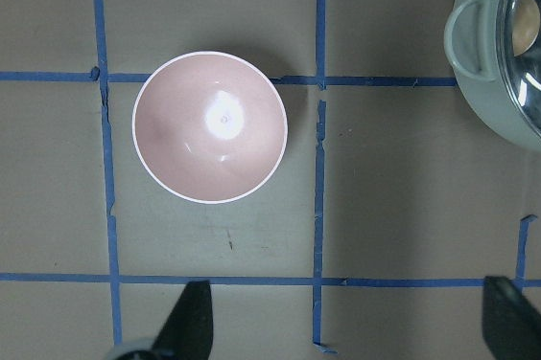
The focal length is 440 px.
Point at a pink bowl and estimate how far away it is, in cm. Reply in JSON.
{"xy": [209, 124], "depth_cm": 48.8}
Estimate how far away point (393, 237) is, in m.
0.52
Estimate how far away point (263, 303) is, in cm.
52.9
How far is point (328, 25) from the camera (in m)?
0.48
